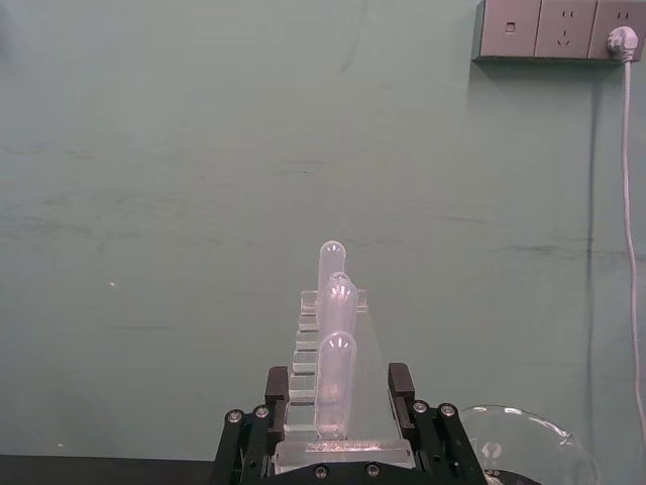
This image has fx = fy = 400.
What distance separates point [586, 246] from the camera? Roughly is fine. Answer in a sentence.
Answer:
Point [586, 246] lies at roughly 710 millimeters from the camera.
Estimate depth: point [22, 111]. Roughly is fine. Answer in a sentence.
Answer:
From where the picture was taken, point [22, 111] is about 671 millimeters away.
What distance separates point [123, 337] from the camera? Roughly is fine. Answer in a sentence.
Answer:
Point [123, 337] has a depth from the camera of 766 millimeters.
How far from the camera would you say point [466, 220] is? Roughly is fine. Answer in a sentence.
Answer:
Seen from the camera, point [466, 220] lies at a depth of 703 millimeters.
